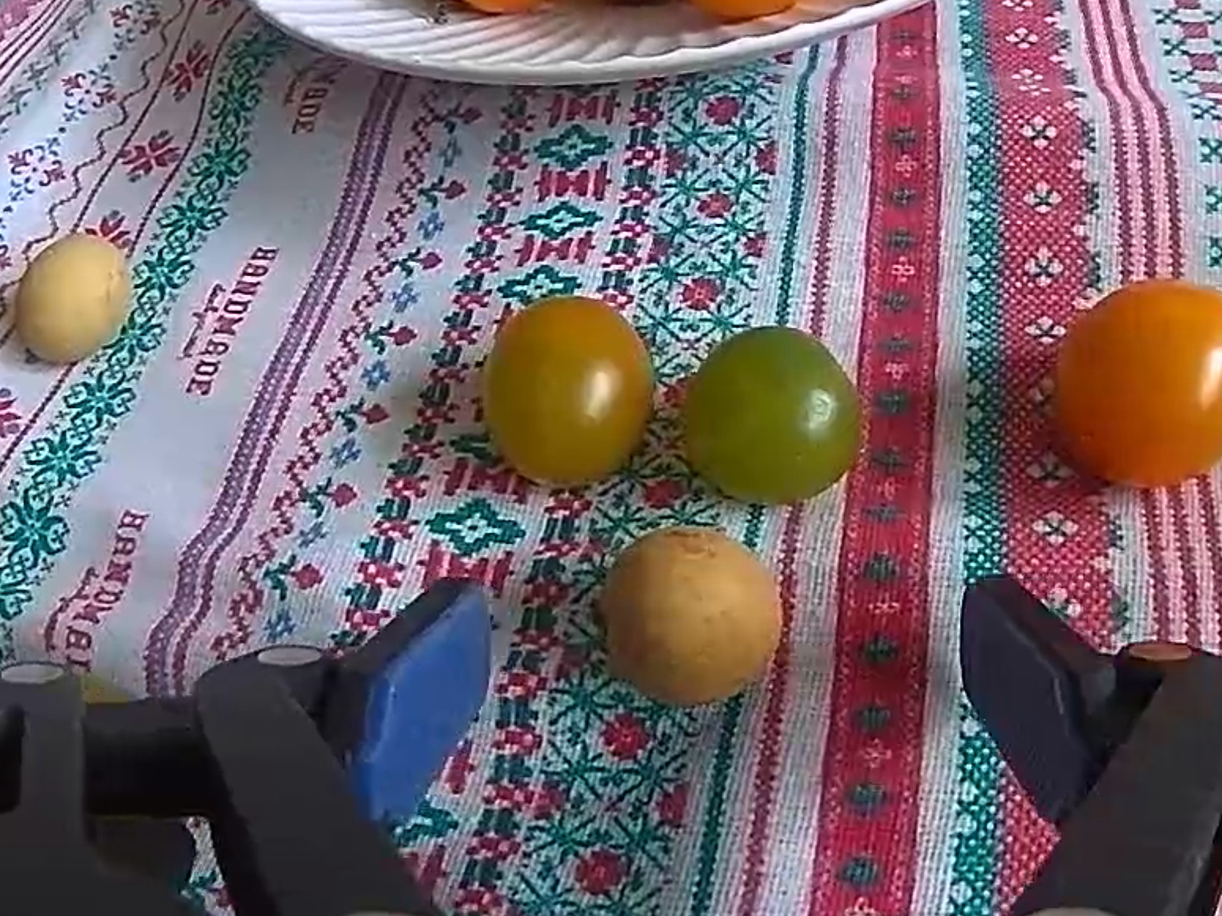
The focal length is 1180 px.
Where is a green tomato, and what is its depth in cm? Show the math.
Location: (773, 426)
Edge pixels: (681, 415), (860, 415)
Apparent size = 860 − 681 = 179 px
Physical size ≈ 2.8 cm
Depth = focal length × physical size ÷ apparent size = 1180 × 2.8 ÷ 179 = 18.5 cm
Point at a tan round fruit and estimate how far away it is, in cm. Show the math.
Location: (694, 618)
Edge pixels: (674, 528), (709, 702)
Apparent size = √((709 − 674)² + (702 − 528)²) = 177 px
Physical size ≈ 2.5 cm
Depth = focal length × physical size ÷ apparent size = 1180 × 2.5 ÷ 177 = 16.7 cm
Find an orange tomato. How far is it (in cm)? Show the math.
Location: (1158, 369)
Edge pixels: (1156, 281), (1156, 486)
Apparent size = 486 − 281 = 205 px
Physical size ≈ 3.2 cm
Depth = focal length × physical size ÷ apparent size = 1180 × 3.2 ÷ 205 = 18.4 cm
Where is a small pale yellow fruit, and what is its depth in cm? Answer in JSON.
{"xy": [71, 298], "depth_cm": 21.9}
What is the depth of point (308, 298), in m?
0.231
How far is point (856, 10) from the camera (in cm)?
20.3
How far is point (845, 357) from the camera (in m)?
0.206
